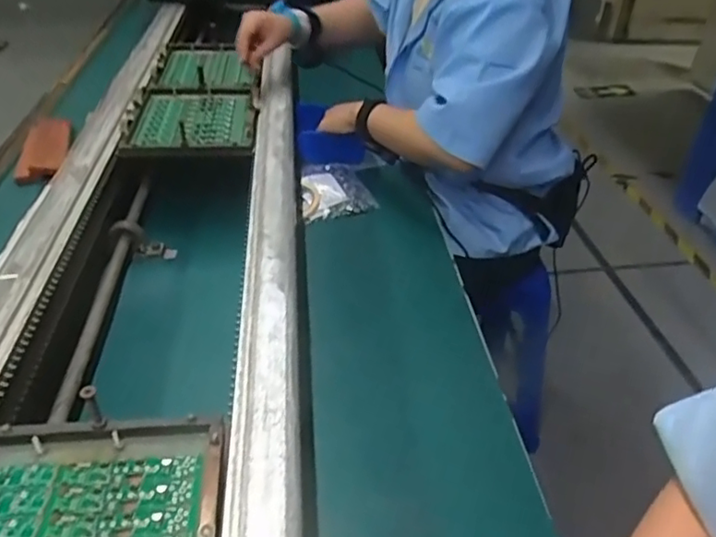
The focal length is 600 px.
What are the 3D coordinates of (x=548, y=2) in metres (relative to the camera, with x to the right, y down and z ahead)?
(0.244, -0.341, 0.773)

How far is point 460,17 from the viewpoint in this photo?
763mm

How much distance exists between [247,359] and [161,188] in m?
0.412

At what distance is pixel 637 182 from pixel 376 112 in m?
1.592

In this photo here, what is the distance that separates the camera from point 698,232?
1965 millimetres

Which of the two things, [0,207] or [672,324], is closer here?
[0,207]

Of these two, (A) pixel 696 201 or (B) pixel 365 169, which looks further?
(A) pixel 696 201

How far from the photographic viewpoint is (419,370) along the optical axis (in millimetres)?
633

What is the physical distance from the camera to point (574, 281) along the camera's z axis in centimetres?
172.3

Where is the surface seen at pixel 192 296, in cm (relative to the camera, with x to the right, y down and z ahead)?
(-21.8, 3.7, 79.4)

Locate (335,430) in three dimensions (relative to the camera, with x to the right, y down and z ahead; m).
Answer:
(-0.022, 0.155, 0.579)

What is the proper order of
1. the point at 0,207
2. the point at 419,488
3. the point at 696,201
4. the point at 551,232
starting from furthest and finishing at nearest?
the point at 696,201 → the point at 551,232 → the point at 0,207 → the point at 419,488

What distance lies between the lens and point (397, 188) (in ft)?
3.217

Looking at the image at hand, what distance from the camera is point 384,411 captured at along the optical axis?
591mm

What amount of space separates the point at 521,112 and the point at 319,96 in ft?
1.647

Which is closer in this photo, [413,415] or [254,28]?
[413,415]

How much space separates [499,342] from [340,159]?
628mm

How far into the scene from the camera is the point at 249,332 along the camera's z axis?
524 mm

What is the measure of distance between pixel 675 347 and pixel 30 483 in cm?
153.0

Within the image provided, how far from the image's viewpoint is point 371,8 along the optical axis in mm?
1078

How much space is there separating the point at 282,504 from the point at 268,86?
748mm

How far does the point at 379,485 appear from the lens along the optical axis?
1.812 feet

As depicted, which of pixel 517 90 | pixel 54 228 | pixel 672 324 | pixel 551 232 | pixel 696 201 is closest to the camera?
pixel 54 228
